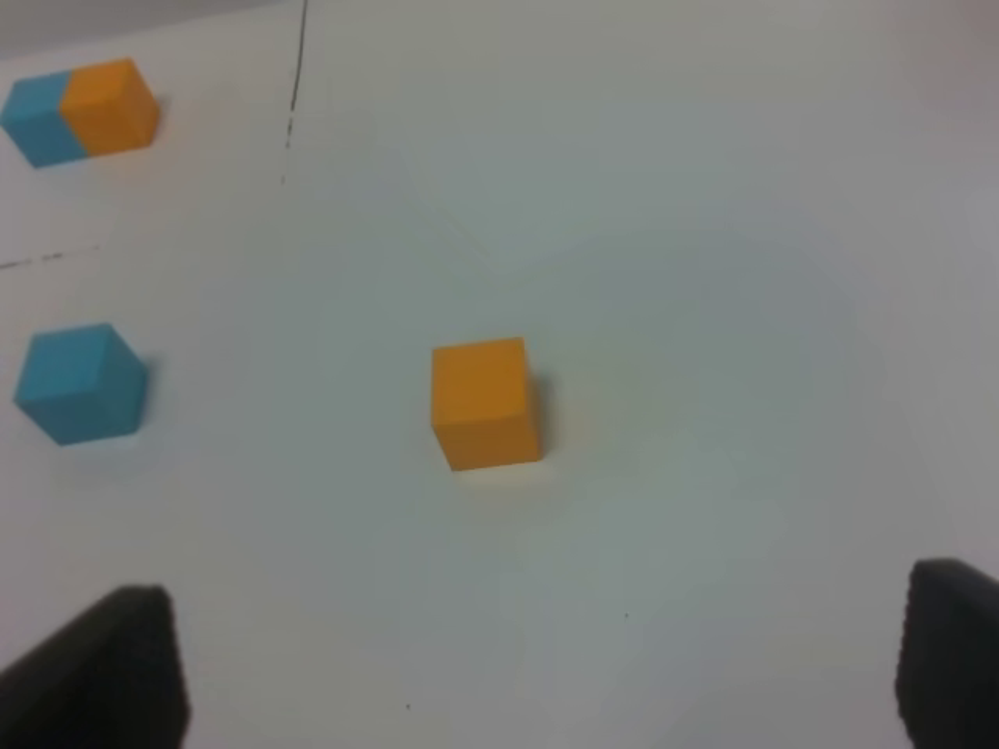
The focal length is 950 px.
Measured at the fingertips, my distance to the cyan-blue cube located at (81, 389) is 11 in.
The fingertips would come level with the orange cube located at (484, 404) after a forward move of 8 in.
